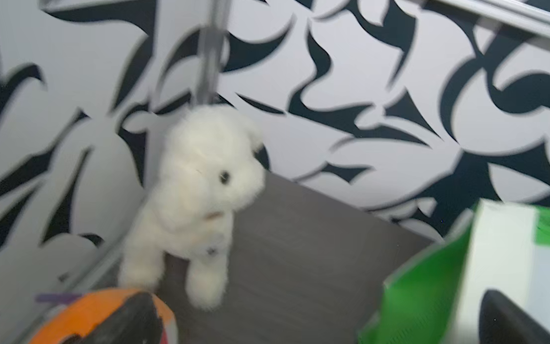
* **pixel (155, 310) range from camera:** 109 mm
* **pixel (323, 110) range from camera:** 593 mm
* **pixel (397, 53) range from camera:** 510 mm
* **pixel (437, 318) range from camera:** 311 mm
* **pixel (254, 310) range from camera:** 449 mm
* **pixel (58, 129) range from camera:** 375 mm
